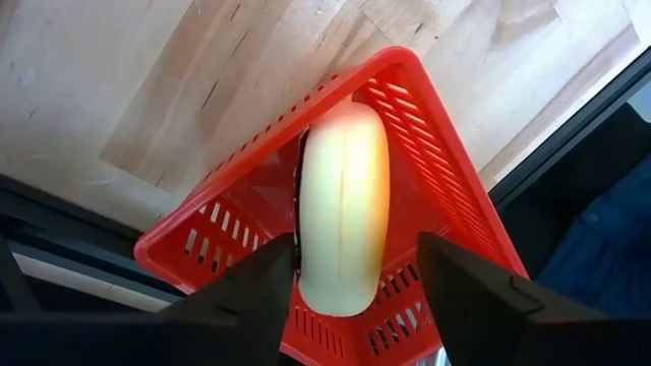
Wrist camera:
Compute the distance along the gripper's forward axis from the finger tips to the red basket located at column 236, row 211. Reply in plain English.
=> In the pointing direction, the distance still to close between the jaws and the red basket located at column 236, row 211 is 53 millimetres.
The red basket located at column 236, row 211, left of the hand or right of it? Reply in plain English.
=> Relative to the end effector, the red basket located at column 236, row 211 falls on the left.
